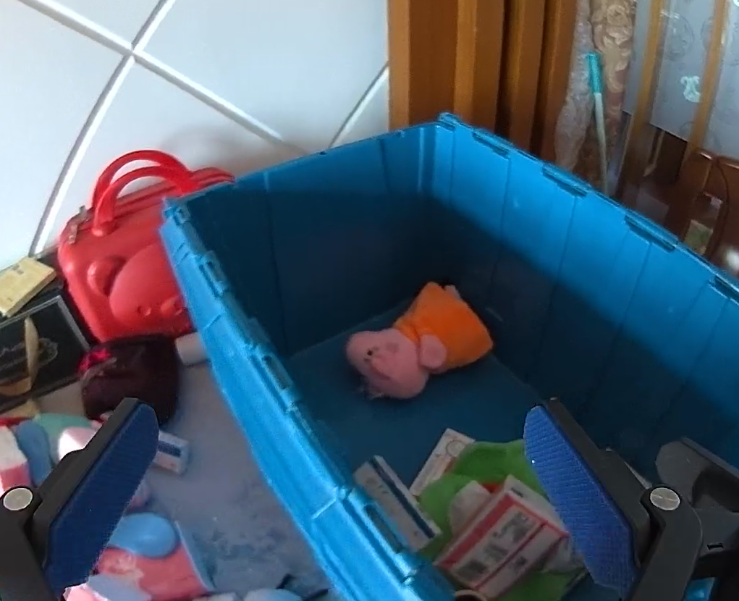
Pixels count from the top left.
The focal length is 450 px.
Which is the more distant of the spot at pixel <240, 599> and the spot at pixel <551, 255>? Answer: The spot at pixel <551, 255>.
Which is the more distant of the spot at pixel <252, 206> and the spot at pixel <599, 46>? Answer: The spot at pixel <599, 46>.
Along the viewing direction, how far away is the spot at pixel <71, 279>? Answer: 509 mm.
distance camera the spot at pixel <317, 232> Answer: 571 mm.
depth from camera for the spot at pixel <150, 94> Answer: 563 mm.
